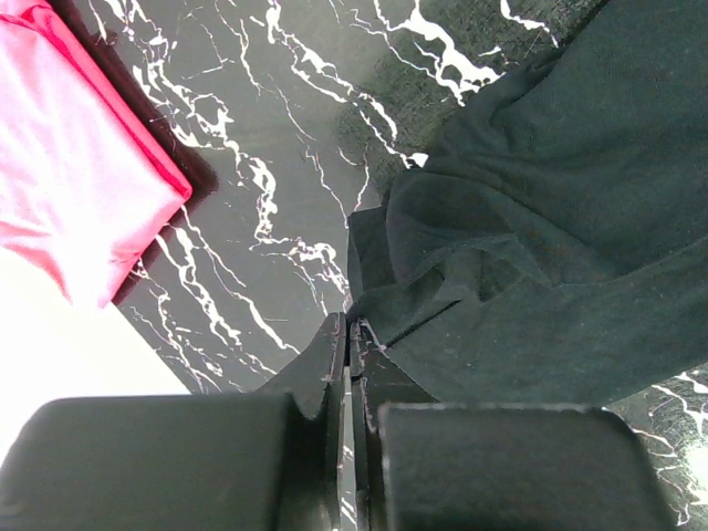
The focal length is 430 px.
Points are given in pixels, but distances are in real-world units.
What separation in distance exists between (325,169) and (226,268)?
0.132 m

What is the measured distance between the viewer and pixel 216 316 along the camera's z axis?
0.397 metres

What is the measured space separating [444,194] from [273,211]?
13.4 centimetres

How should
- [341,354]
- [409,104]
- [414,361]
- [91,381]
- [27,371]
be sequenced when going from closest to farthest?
[341,354] < [409,104] < [414,361] < [27,371] < [91,381]

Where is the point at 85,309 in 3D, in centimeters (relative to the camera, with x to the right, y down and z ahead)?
(-27.3, 4.0, 43.2)

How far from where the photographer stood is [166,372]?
457mm

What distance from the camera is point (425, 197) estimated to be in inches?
10.55

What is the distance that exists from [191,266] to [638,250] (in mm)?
340

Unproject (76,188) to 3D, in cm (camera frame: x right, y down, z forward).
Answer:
(-23.7, -6.9, 36.3)

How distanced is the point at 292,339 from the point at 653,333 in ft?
0.854

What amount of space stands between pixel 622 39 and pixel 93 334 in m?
0.530

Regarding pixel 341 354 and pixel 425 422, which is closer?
pixel 425 422

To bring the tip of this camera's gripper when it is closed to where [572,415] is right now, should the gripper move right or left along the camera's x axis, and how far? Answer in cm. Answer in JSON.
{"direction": "right", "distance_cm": 1.9}

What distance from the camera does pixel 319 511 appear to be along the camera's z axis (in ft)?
0.223

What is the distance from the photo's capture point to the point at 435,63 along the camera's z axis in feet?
0.823

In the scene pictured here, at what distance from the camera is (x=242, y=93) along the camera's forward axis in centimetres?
30.5

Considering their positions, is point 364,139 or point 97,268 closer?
point 364,139

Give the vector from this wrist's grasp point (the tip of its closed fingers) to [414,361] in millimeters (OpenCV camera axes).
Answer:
(46, 49, 175)

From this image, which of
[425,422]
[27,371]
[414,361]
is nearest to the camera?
[425,422]

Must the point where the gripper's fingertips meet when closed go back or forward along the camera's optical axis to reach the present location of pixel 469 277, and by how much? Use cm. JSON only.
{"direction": "forward", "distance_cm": 13.8}

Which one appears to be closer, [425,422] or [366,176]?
[425,422]

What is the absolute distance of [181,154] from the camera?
0.346 meters

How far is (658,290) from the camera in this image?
9.73 inches

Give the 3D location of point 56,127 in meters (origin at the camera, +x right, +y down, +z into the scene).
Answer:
(-0.244, -0.116, 0.349)

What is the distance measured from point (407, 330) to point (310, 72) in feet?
0.630

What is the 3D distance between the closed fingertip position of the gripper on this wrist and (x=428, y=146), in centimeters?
16.1

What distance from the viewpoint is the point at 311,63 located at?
0.279m
